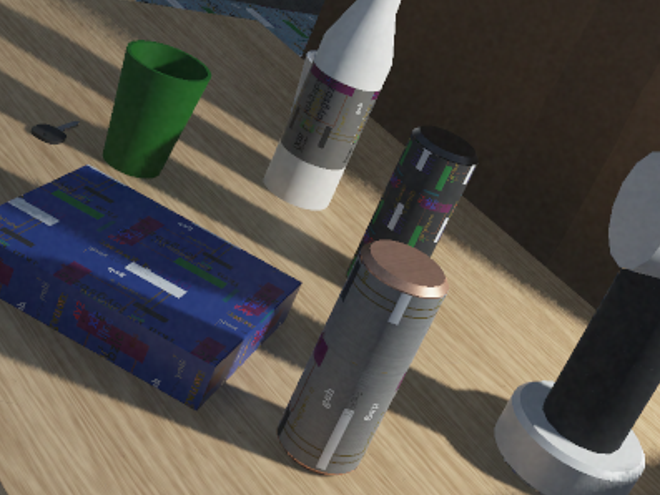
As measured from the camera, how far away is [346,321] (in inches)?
24.65

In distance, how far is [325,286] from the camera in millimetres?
861

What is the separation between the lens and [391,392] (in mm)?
646

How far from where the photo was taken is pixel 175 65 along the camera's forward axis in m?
0.903

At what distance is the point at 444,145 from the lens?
82.0cm

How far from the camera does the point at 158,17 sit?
1.231m

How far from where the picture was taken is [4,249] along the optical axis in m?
0.680

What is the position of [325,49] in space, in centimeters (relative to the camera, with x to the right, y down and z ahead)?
(-0.4, -15.9, 91.5)

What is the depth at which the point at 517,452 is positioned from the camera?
2.418ft

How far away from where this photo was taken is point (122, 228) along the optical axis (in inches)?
29.49
